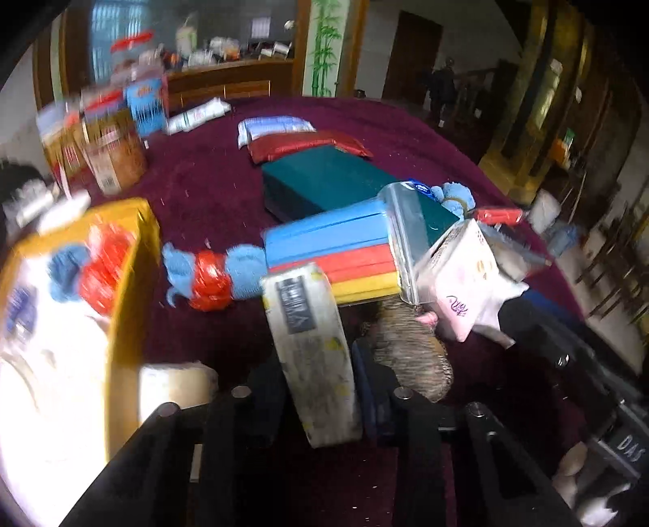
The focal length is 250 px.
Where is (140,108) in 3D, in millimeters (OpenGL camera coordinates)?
(-299, 285, -257)

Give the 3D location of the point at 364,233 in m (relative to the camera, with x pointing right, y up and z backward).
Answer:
(0.021, 0.022, -0.119)

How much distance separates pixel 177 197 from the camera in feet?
0.748

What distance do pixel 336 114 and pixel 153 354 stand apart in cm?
51.8

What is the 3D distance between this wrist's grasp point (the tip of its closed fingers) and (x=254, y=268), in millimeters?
59

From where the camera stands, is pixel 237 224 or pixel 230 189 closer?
pixel 237 224

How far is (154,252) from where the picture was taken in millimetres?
168

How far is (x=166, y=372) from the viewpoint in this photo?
0.112 metres

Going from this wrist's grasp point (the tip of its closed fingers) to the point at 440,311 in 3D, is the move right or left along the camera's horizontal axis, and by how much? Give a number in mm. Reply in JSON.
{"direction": "right", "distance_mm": 75}

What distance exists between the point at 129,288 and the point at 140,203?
8.7 centimetres

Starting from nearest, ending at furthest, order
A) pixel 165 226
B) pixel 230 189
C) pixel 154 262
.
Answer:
pixel 154 262 → pixel 165 226 → pixel 230 189

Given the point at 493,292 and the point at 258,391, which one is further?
the point at 493,292

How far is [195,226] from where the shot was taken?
0.205m

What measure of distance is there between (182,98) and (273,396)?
3.957 feet

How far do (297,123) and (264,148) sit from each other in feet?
0.414

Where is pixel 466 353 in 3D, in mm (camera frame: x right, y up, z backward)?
(108, -55, -156)

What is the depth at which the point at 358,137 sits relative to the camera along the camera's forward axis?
369 mm

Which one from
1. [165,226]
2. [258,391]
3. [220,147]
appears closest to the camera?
[258,391]

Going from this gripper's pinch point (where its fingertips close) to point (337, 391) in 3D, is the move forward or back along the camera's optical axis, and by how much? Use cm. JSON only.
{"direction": "back", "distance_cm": 4.5}

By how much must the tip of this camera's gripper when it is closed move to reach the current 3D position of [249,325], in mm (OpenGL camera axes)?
(-46, 5, -26)

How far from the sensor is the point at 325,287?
9.0cm

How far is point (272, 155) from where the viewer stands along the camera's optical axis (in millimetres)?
268

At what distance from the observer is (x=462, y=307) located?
14.1cm

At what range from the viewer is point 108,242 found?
13.6 cm

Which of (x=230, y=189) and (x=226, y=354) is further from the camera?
(x=230, y=189)

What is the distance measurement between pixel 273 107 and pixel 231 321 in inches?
19.07

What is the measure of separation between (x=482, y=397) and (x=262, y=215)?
23.7 cm
